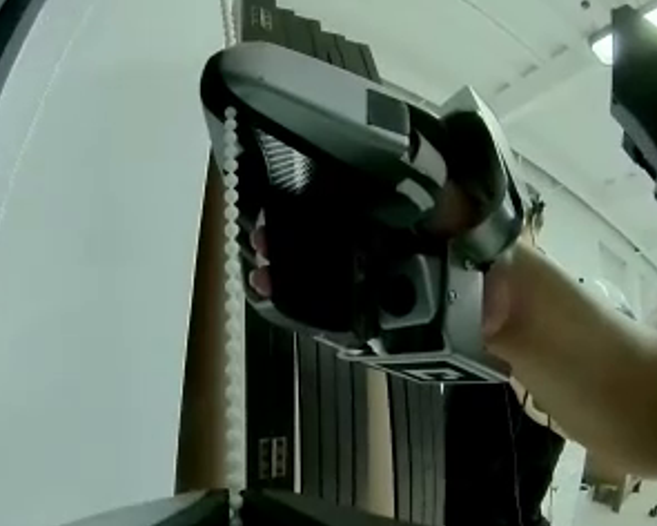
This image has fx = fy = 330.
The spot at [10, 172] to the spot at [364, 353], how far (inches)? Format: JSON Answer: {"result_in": 14.2}
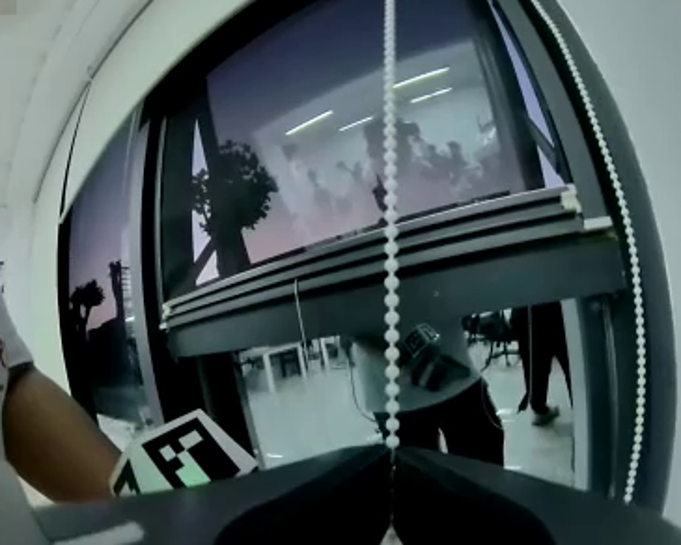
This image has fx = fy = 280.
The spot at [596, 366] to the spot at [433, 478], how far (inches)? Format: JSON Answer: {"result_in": 18.4}
